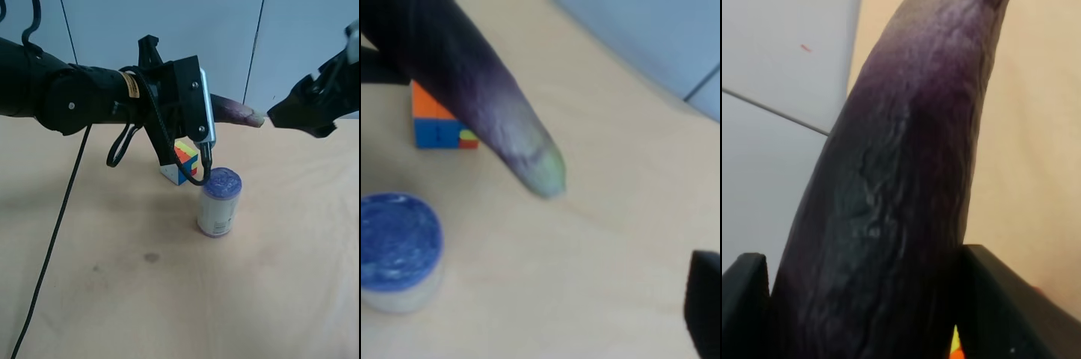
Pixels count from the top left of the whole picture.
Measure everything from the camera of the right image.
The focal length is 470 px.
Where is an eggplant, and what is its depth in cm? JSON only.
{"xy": [900, 181], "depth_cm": 9.4}
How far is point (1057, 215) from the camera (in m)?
0.284
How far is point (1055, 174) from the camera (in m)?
0.292
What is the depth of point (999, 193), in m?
0.315
